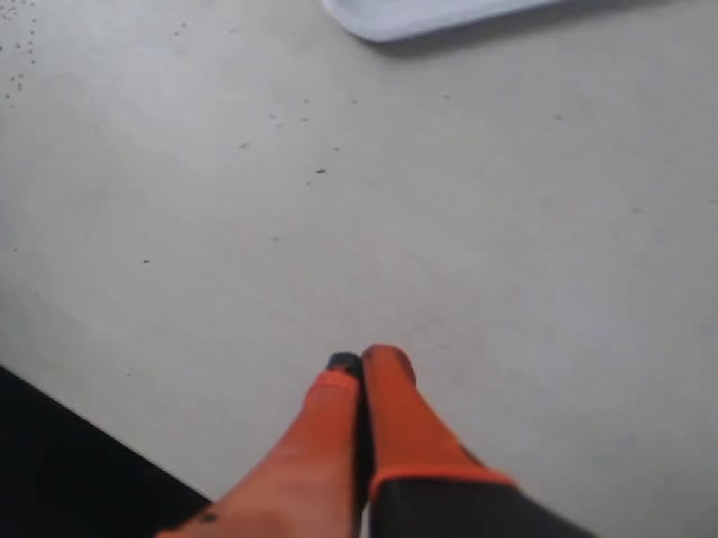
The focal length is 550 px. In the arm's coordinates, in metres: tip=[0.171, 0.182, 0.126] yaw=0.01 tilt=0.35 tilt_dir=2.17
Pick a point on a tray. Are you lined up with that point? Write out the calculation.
Tray: pixel (370, 19)
Where the gripper would land: (414, 298)
Error right in the image: about -0.025 m
Error up in the image: about 0.128 m
Image right, in the arm's axes = (cos(yaw), sin(yaw)) = (cos(0.01), sin(0.01)) = (1.000, 0.010)
Image up, in the arm's axes = (-sin(yaw), cos(yaw)) = (-0.010, 1.000)
Move = error right * image right + error up * image up = -0.025 * (1.000, 0.010) + 0.128 * (-0.010, 1.000) = (-0.026, 0.128) m
New position = tip + move = (0.171, 0.182) + (-0.026, 0.128) = (0.145, 0.310) m
Distance to move = sqrt((-0.026)^2 + 0.128^2) = 0.131 m
Lined up (within 0.02 m)? 0.131 >= 0.02, so no
